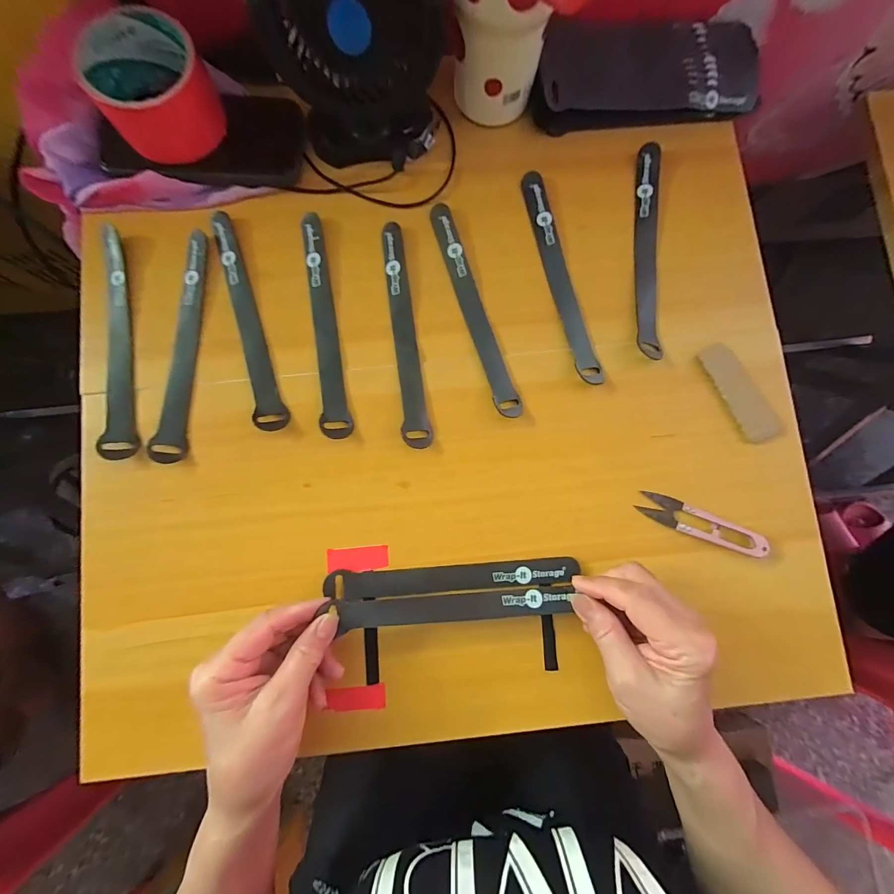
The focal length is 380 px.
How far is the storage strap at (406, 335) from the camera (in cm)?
32.2
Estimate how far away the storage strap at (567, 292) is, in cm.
33.1
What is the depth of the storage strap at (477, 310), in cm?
32.4
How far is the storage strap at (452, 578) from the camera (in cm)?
30.2
